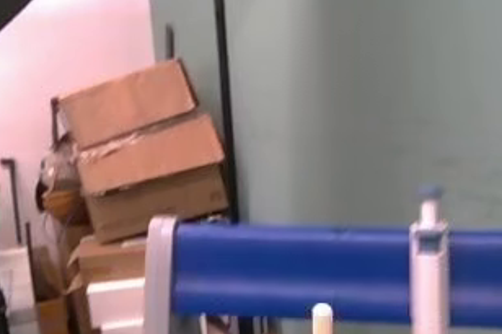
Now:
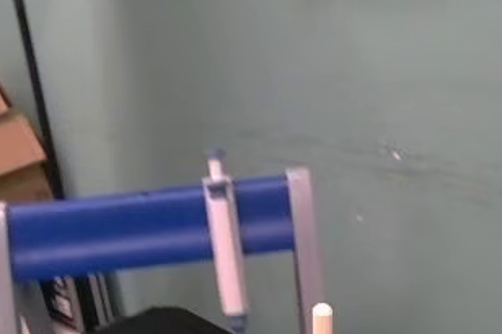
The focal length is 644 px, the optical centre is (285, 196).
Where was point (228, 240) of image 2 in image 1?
[435, 306]
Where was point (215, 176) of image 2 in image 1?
[428, 222]
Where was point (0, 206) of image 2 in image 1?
[169, 222]
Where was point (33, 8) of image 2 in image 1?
[231, 10]
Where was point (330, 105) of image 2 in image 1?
out of view
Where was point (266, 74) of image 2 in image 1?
[476, 96]
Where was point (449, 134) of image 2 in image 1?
out of view
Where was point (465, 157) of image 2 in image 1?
out of view
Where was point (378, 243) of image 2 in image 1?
out of view
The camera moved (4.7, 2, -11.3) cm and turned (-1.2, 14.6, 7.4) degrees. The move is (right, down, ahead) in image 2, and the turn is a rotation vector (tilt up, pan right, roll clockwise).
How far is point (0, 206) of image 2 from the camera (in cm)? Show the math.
Same point in image 1: (169, 222)
Lens distortion: small
Corrected for the turn = (169, 222) rotated by (1.2, -14.6, -7.4) degrees = (-8, 237)
Disparity in y = 237 - 206 = 31 px
Pixels from centre = 237 - 196 = 41 px
Depth = (focal length * move down - pixels from centre * move ahead) / disparity = (644 * 2 - 41 * (-11.3)) / 31 = (1288 - (-463.3)) / 31 = 1751.3 / 31 = 56.5 cm
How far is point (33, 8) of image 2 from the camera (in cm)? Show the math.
Same point in image 1: (231, 10)
Lens distortion: small
Corrected for the turn = (231, 10) rotated by (1.2, -14.6, -7.4) degrees = (31, 3)
Disparity in y = 3 - 8 = -5 px, too small to triangulate
Estimated depth: about 180.1 cm
